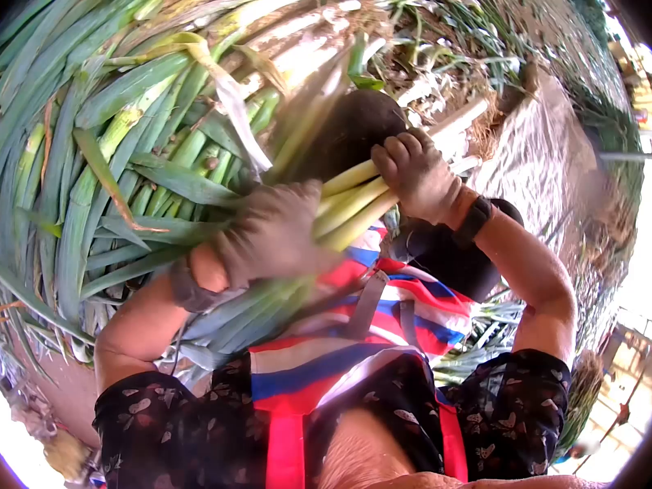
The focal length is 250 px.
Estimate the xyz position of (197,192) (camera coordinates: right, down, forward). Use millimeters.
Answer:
(-150, -61, 260)

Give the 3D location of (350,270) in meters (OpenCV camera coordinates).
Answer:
(0.035, 0.037, 0.353)

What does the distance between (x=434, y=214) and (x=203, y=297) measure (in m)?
0.284

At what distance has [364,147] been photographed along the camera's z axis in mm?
327

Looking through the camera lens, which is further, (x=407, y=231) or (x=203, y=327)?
(x=407, y=231)

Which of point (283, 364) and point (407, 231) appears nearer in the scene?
point (283, 364)

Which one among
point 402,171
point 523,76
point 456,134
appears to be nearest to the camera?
point 402,171

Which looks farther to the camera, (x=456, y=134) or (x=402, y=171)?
(x=456, y=134)

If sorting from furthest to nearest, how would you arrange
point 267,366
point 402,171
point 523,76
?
point 523,76, point 402,171, point 267,366

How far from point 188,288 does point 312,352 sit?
0.140 m

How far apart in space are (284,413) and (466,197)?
0.312 meters

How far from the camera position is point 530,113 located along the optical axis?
30.23 inches

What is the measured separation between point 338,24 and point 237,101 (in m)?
0.219

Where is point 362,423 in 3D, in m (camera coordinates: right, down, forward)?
(0.031, 0.148, 0.166)

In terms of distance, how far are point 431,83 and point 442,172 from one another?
656mm

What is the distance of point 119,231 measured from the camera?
0.208m

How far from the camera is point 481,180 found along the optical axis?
2.673 ft

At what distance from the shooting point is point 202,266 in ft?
0.684

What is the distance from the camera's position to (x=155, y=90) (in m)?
0.178

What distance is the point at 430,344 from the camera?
37.0cm

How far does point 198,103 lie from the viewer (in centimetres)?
24.2

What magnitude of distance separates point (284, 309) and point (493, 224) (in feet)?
0.956

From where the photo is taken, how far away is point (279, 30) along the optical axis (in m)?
0.245
